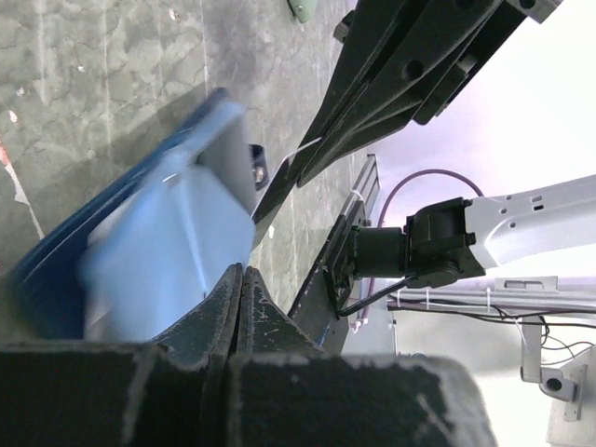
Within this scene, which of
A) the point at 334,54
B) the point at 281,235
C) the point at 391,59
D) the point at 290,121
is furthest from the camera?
the point at 334,54

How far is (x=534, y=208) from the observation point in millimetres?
408

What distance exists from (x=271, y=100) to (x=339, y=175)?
0.208 metres

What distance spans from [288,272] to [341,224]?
0.185m

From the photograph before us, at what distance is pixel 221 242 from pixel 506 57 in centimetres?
58.8

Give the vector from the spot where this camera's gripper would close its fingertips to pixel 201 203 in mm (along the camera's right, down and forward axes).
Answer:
(-28, -28, 45)

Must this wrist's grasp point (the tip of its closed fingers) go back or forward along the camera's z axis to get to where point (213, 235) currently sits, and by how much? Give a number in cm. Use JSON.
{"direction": "forward", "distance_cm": 5.2}

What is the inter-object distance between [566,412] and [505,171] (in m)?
0.507

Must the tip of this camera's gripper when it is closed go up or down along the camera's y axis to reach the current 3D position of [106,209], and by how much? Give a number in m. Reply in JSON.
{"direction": "up", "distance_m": 0.024}

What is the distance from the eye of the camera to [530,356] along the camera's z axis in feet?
2.689

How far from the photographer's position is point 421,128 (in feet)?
2.295

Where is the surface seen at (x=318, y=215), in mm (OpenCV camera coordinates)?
(19, -8, 418)

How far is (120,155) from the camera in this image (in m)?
0.163

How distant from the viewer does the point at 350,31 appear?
7.28 inches

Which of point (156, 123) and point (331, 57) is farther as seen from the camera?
point (331, 57)

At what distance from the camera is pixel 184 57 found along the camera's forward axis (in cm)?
20.8

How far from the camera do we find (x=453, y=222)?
0.449 metres

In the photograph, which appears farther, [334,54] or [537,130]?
[537,130]

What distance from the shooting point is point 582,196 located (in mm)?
387

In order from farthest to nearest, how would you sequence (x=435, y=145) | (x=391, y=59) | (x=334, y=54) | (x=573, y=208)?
(x=435, y=145)
(x=334, y=54)
(x=573, y=208)
(x=391, y=59)

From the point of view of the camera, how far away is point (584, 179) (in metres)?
0.400

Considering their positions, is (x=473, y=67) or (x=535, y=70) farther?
(x=535, y=70)

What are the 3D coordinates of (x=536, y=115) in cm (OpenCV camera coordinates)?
(35.7, -16.1, 63.4)

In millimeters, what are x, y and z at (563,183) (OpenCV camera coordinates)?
(254, -38, 406)

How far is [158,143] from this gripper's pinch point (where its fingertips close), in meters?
0.082

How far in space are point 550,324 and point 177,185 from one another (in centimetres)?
82.2

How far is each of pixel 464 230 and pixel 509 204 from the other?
0.050m
